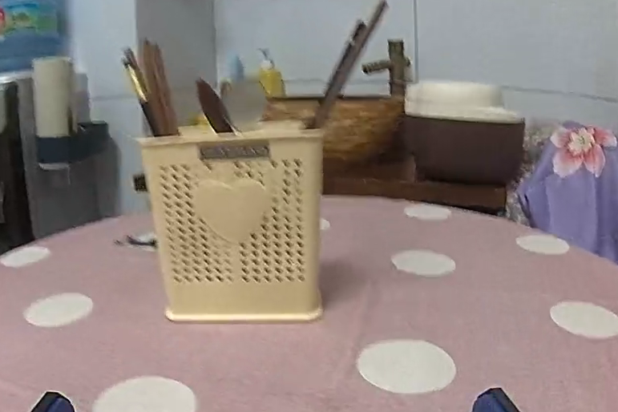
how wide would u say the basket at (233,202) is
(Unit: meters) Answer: It's about 0.132 m across.
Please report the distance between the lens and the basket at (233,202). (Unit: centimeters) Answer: Somewhere near 37.7 cm.
